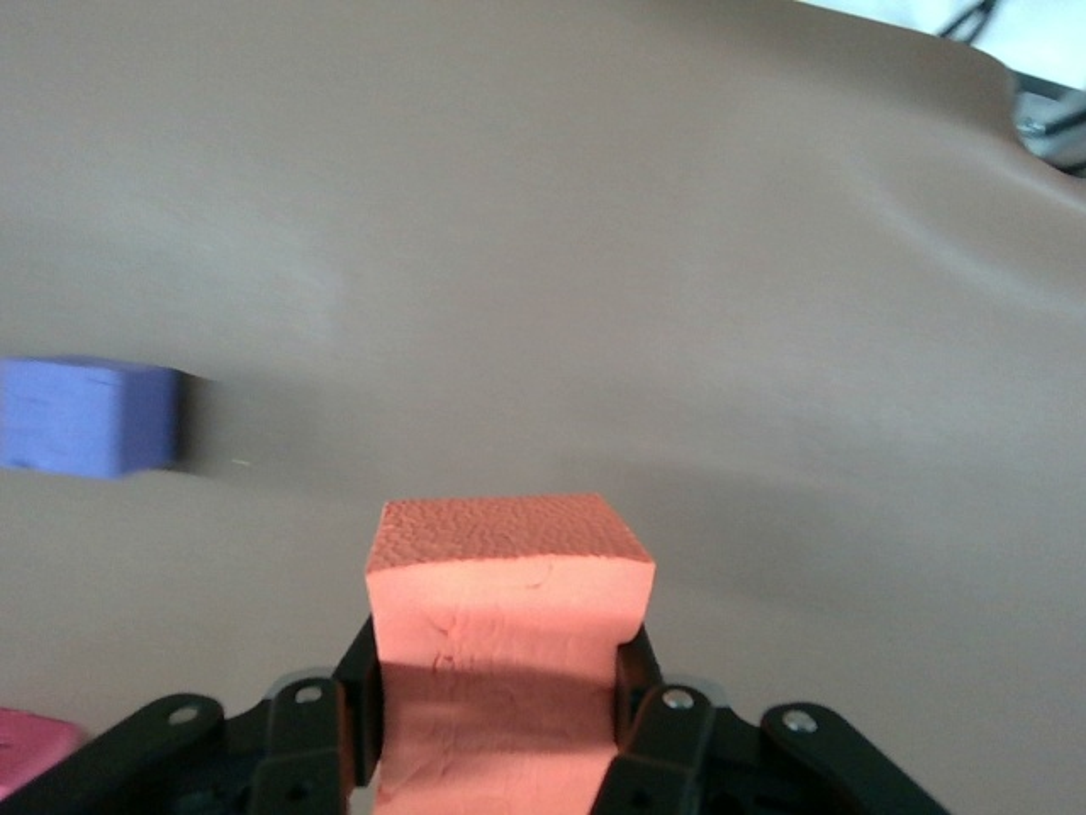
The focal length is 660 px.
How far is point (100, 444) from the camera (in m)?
0.346
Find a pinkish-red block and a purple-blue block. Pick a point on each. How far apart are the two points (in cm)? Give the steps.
Pinkish-red block: pixel (33, 749), depth ≈ 39.7 cm
Purple-blue block: pixel (90, 418), depth ≈ 34.5 cm
Gap across the image ≈ 21.3 cm
Depth gap = 39.7 − 34.5 = 5.2 cm
Straight-line distance = √(gap across the image² + depth gap²) = √(21.3² + 5.2²) = 21.9 cm
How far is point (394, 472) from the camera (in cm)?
41.4
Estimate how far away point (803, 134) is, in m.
0.402
